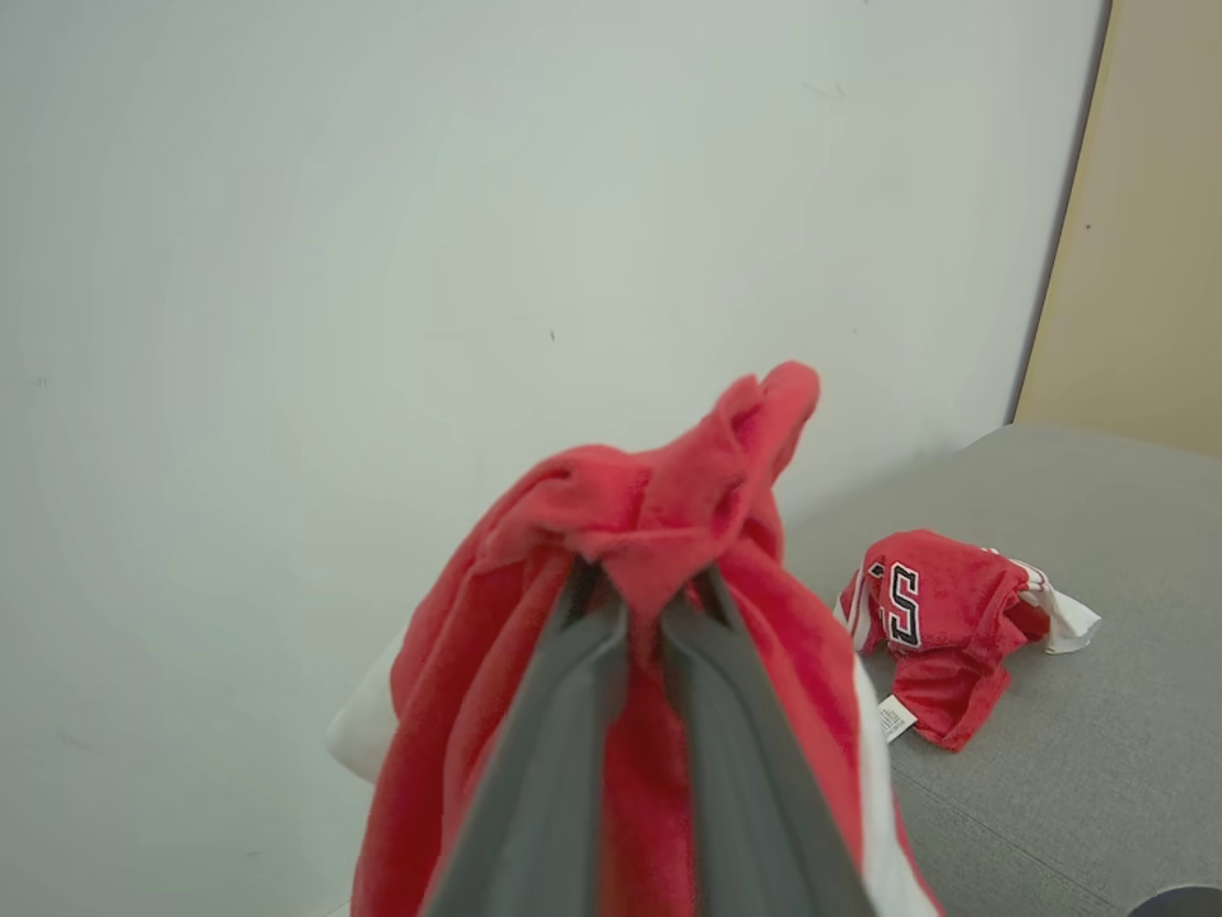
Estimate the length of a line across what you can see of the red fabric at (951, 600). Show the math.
Actual size ≈ 12.8 cm
Opposite edges: (893, 681), (987, 551)
Size in pixels = √((987 - 893)² + (681 - 551)²) = 160 px
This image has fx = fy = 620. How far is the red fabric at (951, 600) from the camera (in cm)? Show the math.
Depth = focal length × actual size / size in pixels = 620 × 12.8 / 160 = 49.6 cm
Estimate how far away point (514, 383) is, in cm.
57.2
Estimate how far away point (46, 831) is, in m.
0.412
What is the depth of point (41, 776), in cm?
40.2
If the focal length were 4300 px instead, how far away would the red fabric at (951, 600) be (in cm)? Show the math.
Depth = focal length × actual size / size in pixels = 4300 × 12.8 / 160 = 344.0 cm
